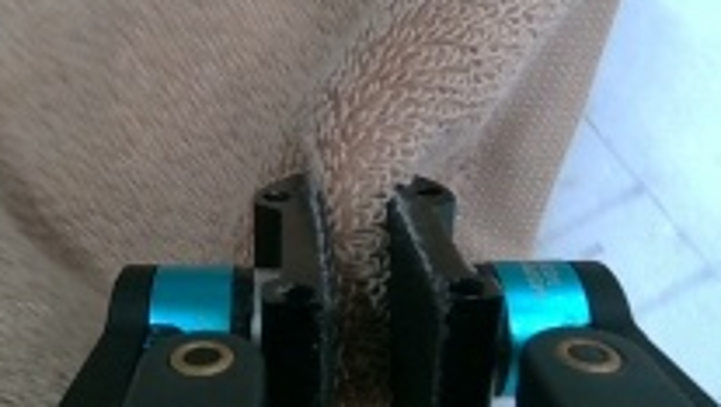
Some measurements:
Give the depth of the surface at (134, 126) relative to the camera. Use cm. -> 14.9 cm
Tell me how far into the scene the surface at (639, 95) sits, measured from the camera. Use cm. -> 16.2 cm
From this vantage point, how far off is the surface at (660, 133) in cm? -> 15.9 cm
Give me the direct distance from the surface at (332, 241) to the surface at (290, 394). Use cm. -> 2.7 cm
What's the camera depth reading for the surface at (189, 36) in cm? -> 15.9 cm
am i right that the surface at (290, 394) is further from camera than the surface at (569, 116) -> No
